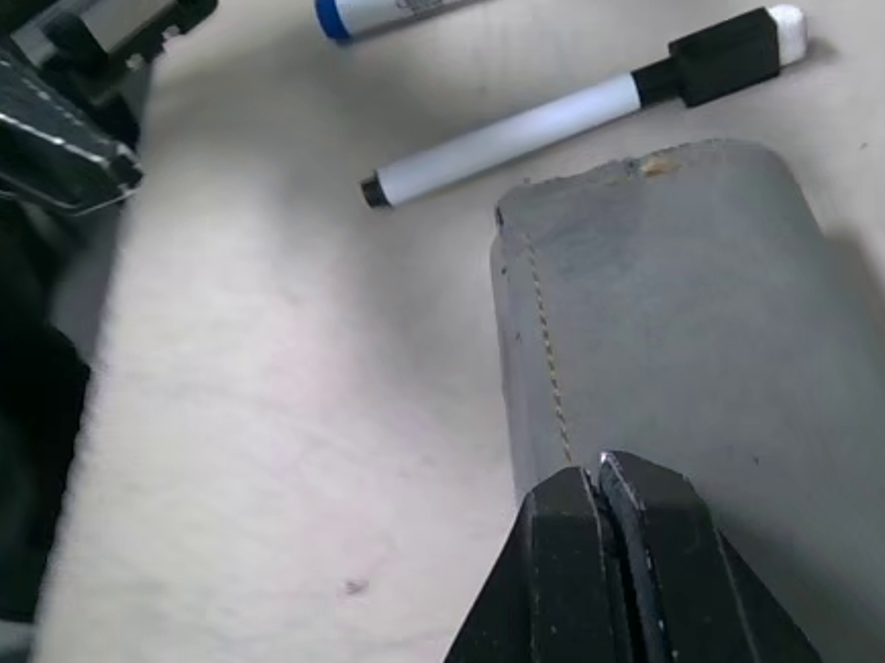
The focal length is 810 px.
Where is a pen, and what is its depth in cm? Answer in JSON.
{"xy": [743, 52], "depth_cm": 19.0}
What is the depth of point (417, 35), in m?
0.249
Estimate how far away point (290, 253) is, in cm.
21.3
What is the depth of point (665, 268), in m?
0.130
